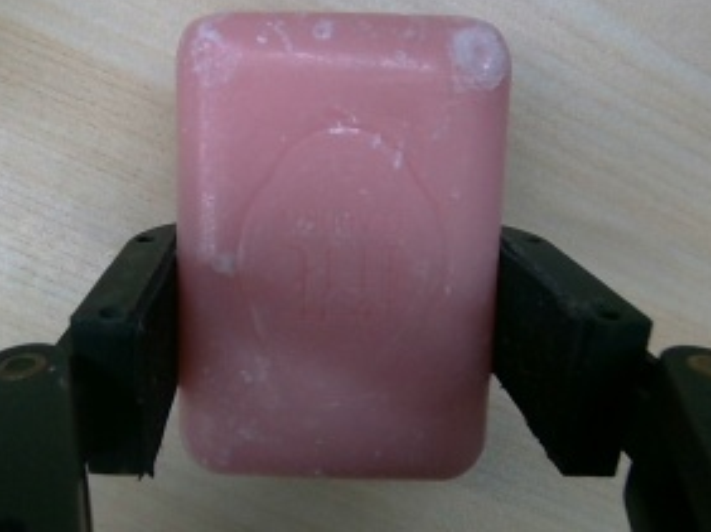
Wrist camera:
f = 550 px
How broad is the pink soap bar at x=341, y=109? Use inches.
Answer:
1.8 inches
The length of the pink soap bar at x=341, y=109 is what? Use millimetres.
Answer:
66 millimetres
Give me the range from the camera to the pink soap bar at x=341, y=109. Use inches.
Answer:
2.8 inches
